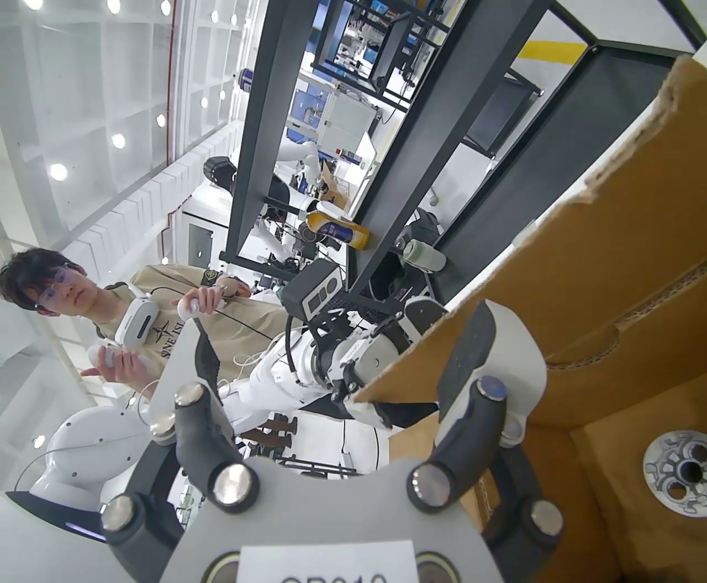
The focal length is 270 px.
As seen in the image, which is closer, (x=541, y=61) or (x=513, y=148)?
(x=513, y=148)

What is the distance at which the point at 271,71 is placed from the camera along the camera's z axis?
1.298 ft

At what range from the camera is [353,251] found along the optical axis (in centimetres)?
79.7

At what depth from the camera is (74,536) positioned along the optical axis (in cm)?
27.6

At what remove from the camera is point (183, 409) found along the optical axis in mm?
73

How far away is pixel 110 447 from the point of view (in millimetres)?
358

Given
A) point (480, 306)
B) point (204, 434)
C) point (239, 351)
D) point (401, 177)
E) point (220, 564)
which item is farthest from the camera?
point (239, 351)

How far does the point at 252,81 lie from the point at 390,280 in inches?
40.67

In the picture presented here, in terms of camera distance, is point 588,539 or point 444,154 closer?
point 588,539

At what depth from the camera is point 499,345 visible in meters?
0.078

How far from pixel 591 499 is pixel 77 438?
1.973 feet

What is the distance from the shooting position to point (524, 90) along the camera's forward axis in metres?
1.020

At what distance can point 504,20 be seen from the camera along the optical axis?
376mm

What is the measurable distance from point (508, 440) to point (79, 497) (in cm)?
52.2

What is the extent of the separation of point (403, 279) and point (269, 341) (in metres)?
0.686

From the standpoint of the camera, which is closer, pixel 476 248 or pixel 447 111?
pixel 447 111

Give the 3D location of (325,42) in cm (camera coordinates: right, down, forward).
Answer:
(-8.4, -99.1, 100.6)

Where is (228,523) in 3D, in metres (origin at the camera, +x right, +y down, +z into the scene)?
(-0.024, 0.047, 0.051)

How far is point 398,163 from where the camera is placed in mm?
664

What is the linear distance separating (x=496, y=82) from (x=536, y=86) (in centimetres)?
96.8

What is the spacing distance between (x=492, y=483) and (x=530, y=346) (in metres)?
0.194

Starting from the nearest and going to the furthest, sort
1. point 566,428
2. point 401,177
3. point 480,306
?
point 480,306 < point 566,428 < point 401,177

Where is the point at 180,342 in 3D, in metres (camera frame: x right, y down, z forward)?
(-0.063, 0.020, 0.099)
